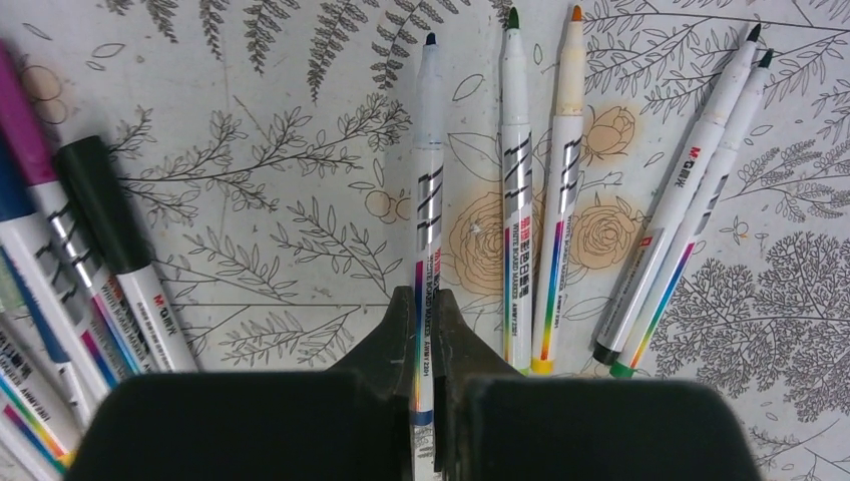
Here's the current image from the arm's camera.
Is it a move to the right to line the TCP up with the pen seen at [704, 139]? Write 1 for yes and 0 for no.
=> 1
